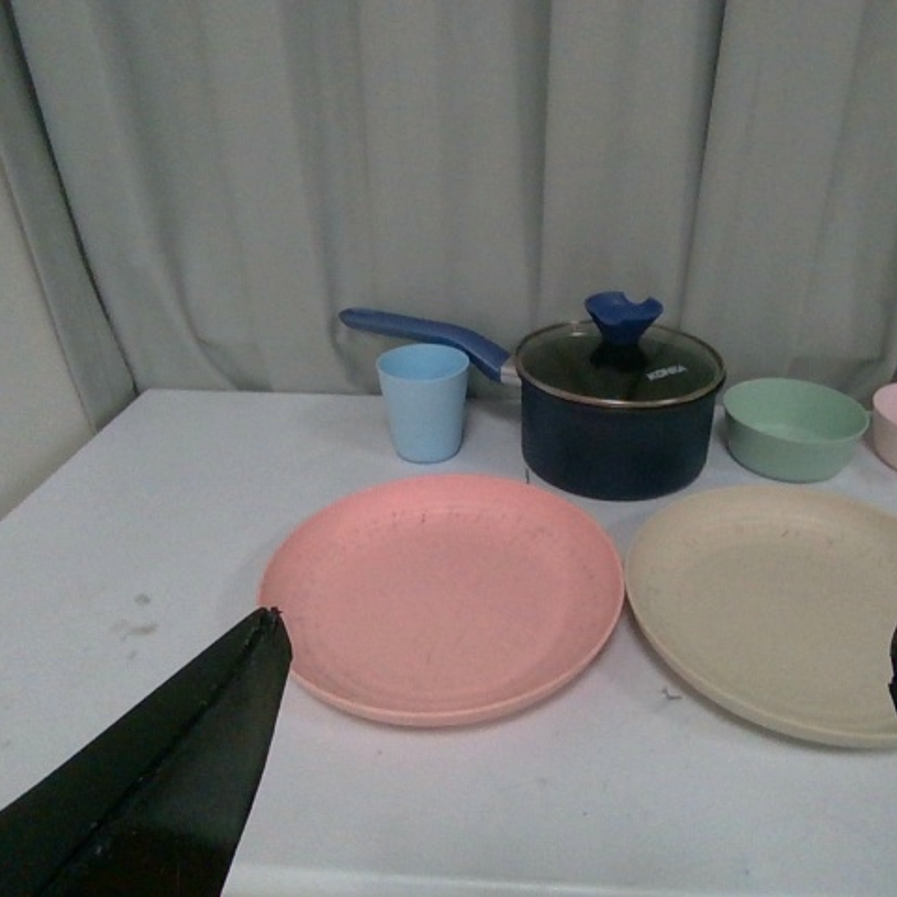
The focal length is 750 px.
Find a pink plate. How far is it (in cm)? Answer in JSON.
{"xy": [445, 591], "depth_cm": 48.9}
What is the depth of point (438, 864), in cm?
33.7
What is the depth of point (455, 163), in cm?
60.1
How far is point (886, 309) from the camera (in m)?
0.662
